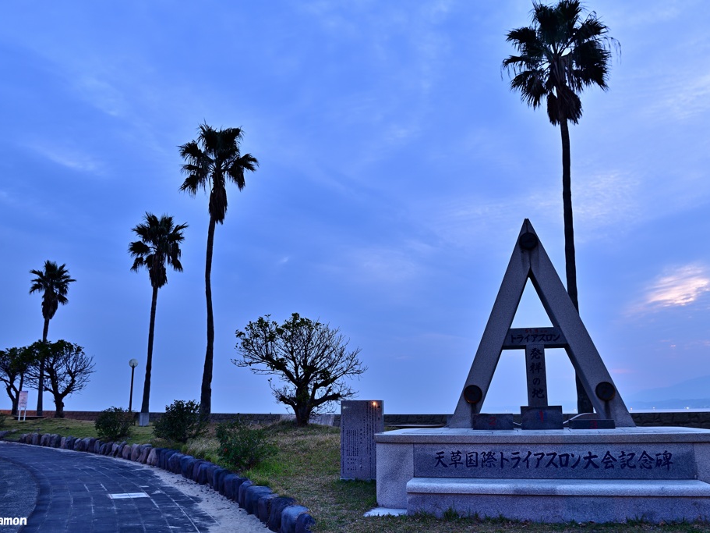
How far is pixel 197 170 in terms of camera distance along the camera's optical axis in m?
29.1

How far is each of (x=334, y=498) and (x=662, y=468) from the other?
544 centimetres

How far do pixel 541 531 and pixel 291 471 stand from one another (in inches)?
281

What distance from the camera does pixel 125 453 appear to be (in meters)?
20.2

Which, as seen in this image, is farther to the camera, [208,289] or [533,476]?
[208,289]

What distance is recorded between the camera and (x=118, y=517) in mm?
9992

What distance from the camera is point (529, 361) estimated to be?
11364 millimetres

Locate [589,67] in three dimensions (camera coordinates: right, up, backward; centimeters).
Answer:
(866, 733, -2025)

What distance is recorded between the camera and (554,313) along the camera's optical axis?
11.4m

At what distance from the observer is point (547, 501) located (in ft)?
25.9

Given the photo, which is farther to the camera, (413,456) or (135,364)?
(135,364)

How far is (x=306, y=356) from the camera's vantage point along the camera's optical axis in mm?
22769

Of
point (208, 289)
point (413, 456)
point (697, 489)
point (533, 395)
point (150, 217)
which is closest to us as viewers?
point (697, 489)

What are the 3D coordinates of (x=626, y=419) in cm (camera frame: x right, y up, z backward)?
(520, -293, -1052)

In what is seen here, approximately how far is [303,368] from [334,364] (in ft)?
4.22

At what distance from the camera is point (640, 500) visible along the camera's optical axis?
7735 mm

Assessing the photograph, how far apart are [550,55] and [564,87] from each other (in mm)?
1291

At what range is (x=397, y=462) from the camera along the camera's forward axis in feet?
29.8

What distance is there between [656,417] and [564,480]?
15543mm

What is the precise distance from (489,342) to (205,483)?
7.99 metres

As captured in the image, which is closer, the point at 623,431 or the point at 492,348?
the point at 623,431

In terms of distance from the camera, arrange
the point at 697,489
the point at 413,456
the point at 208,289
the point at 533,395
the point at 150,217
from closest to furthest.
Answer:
the point at 697,489, the point at 413,456, the point at 533,395, the point at 208,289, the point at 150,217

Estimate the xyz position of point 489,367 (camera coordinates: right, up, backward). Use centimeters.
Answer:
(272, -204, -1116)
